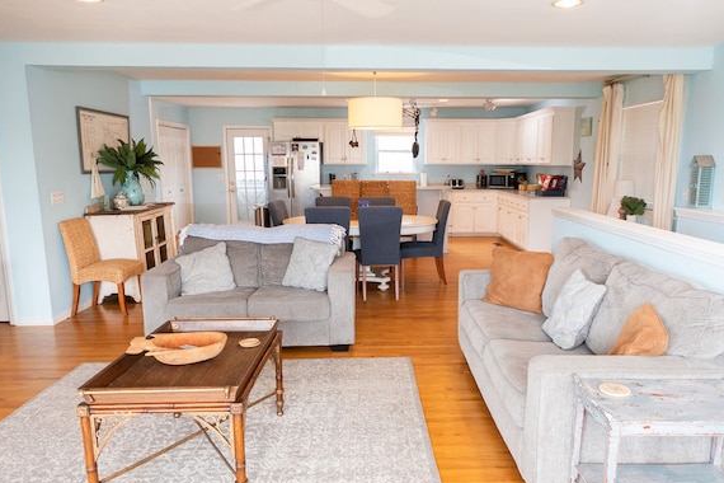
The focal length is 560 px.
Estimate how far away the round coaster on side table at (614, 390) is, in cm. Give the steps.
Opposite edges: (597, 387), (631, 392)
Actual size ≈ 11.6 cm
Apparent size = √((631 − 597)² + (392 − 387)²) = 34 px
Distance = focal length × actual size / apparent size = 560 × 11.6 / 34 = 191.1 cm
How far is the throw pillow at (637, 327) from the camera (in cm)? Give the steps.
Opposite edges: (609, 350), (667, 350)
Actual size ≈ 23.9 cm
Apparent size = 667 − 609 = 58 px
Distance = focal length × actual size / apparent size = 560 × 23.9 / 58 = 230.8 cm
